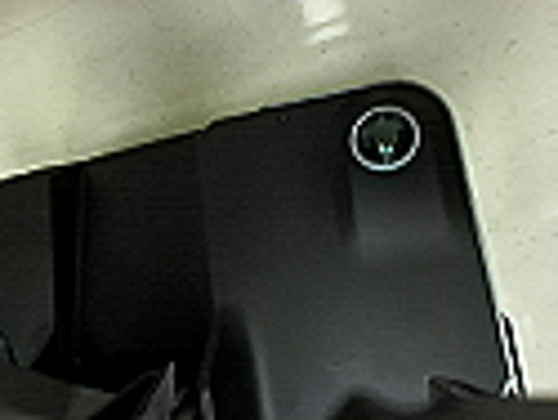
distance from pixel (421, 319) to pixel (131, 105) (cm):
62.8
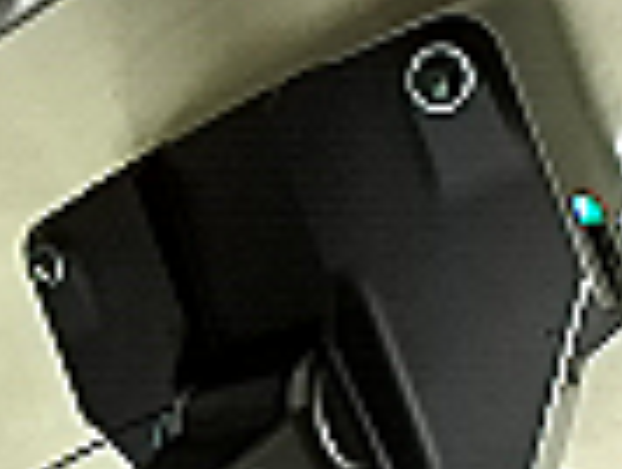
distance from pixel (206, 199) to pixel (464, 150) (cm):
31.6
